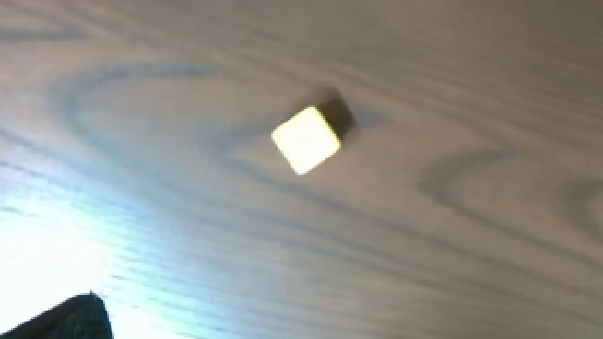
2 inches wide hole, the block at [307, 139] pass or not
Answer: yep
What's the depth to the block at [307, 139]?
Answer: about 0.351 meters
